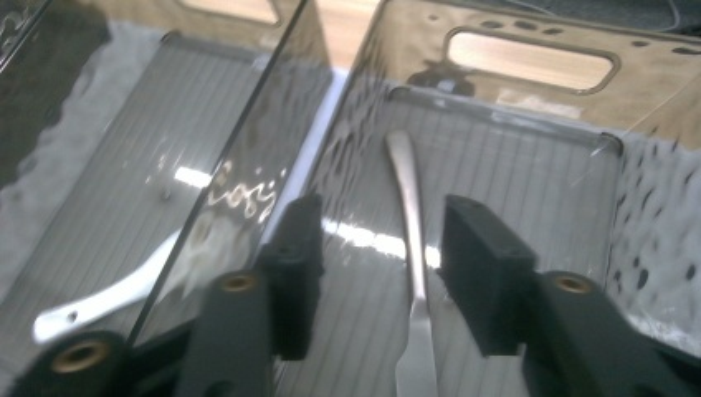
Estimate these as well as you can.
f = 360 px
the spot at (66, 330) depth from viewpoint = 21.3cm
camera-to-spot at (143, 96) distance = 27.2cm
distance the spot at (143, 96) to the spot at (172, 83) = 2.5cm
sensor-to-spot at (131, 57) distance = 26.6cm
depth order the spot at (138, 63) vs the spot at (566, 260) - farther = the spot at (138, 63)
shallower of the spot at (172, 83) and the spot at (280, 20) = the spot at (280, 20)
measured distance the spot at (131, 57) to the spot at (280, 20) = 12.2cm
